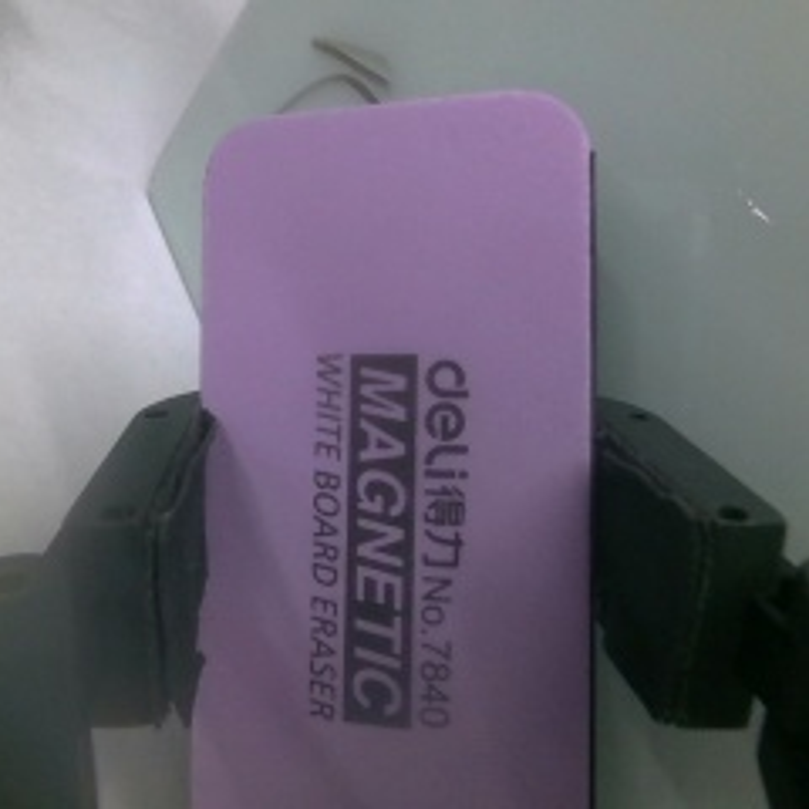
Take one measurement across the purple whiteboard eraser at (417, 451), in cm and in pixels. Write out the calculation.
True size ~ 4.1 cm
Endpoints: (213, 450), (587, 453)
Size in pixels = sqrt((587 - 213)**2 + (453 - 450)**2) = 374 px
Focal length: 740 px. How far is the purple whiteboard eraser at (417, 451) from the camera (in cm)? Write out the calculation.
Depth = focal length * true size / size in pixels = 740 * 4.1 / 374 = 8.1 cm
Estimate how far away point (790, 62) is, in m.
0.088
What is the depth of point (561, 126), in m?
0.080
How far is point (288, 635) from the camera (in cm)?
8.1
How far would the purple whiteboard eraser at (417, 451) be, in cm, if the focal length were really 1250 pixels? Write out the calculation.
Depth = focal length * true size / size in pixels = 1250 * 4.1 / 374 = 13.7 cm
